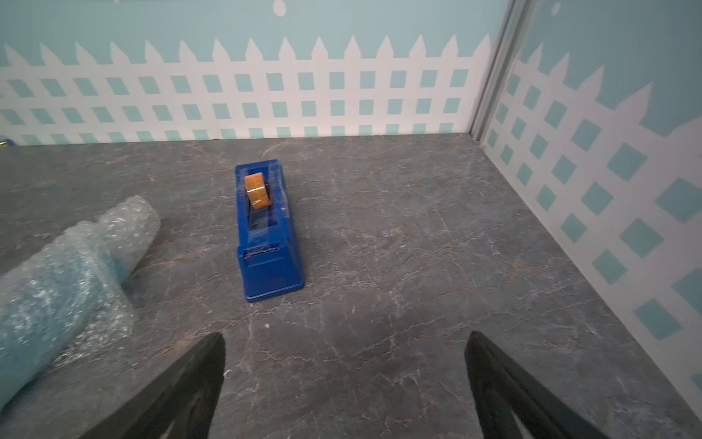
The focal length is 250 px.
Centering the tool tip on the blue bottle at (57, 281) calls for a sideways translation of 250 millimetres left.
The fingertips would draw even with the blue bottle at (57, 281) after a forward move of 100 millimetres.
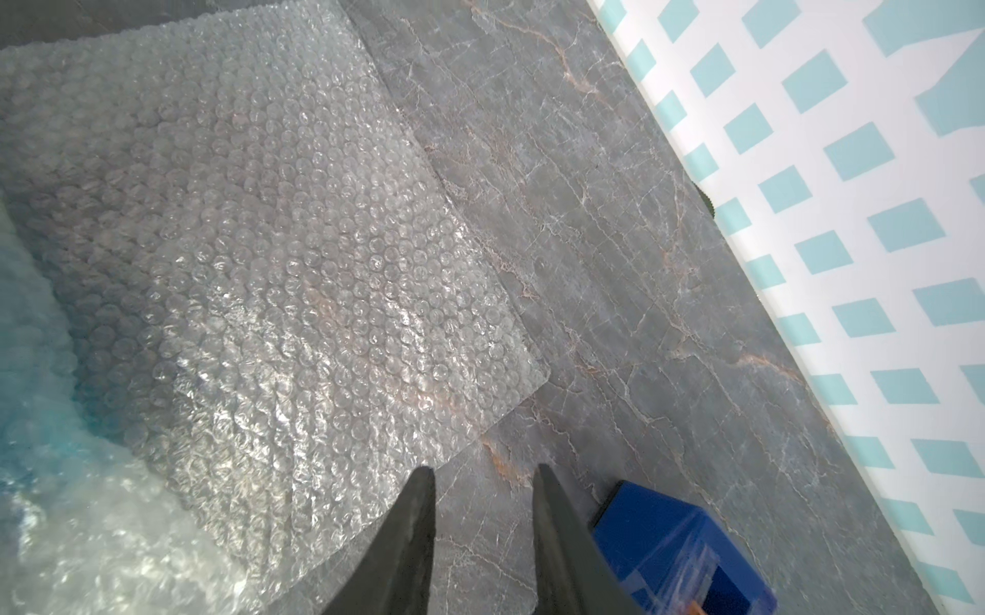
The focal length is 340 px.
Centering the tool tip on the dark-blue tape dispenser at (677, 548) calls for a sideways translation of 94 millimetres right.
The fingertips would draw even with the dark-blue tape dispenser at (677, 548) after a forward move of 38 millimetres.
